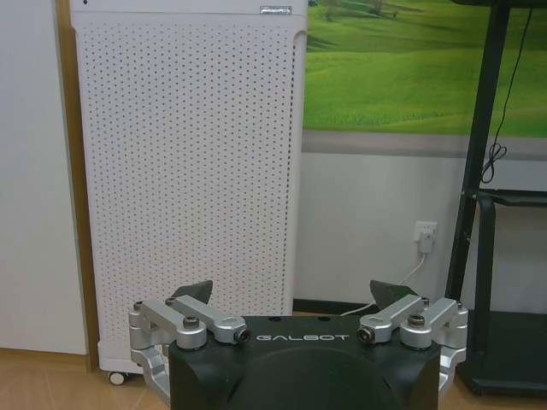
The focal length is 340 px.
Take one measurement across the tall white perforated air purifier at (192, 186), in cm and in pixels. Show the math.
Real span ≈ 53.9 cm
Edges: (88, 186), (297, 186)
Apparent span = 297 - 88 = 209 px
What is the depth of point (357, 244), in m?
1.392
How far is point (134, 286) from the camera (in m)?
0.922
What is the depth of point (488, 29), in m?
1.074
